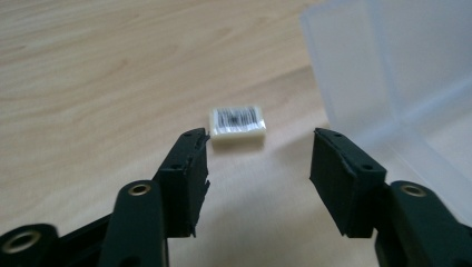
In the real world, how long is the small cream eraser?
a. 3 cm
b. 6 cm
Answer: a
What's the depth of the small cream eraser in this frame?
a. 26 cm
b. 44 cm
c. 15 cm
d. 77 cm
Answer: c
